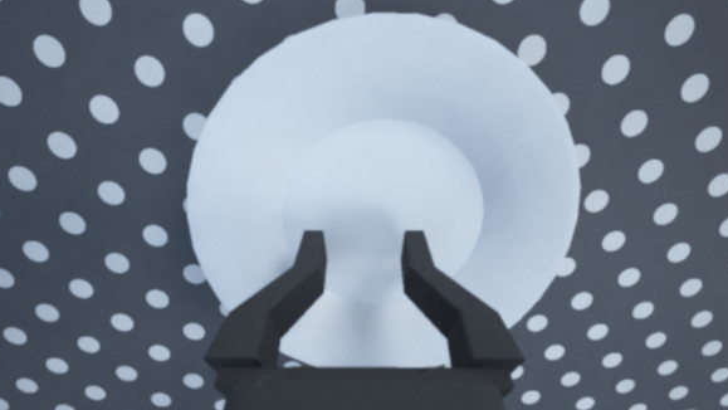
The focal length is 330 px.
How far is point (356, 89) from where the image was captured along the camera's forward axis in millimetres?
113

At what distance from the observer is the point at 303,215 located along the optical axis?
0.136 meters

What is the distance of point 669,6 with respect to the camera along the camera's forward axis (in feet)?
0.381

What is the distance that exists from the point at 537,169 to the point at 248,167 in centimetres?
10.9

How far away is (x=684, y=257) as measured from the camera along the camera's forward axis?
0.156 meters

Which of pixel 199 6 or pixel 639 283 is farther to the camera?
pixel 639 283

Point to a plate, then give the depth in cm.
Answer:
(380, 170), 13.0 cm

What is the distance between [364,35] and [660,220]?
0.153 metres

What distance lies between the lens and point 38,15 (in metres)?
0.110

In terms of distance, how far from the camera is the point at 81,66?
116mm

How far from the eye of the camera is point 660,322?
170 millimetres

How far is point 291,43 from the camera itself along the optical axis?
0.338 feet

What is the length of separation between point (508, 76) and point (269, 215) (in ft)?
0.334

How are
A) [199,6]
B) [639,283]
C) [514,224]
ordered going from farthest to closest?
[639,283], [514,224], [199,6]

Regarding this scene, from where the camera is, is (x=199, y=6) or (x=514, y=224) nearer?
(x=199, y=6)

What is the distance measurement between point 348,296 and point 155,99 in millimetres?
112

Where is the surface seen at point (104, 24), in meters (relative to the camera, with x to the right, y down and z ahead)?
(-0.089, -0.062, 0.111)

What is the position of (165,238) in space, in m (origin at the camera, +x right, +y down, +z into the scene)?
(-0.087, 0.015, 0.142)
